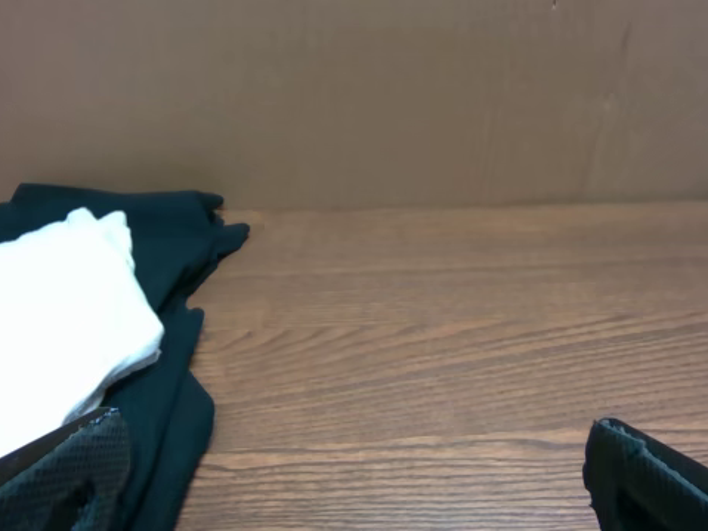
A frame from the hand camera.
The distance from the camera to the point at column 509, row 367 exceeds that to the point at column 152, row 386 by 6.0 centimeters.
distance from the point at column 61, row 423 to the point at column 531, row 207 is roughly 56.9 centimeters
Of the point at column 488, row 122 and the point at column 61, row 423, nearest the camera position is the point at column 61, row 423.
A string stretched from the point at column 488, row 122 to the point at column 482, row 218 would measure 11.7 centimeters.
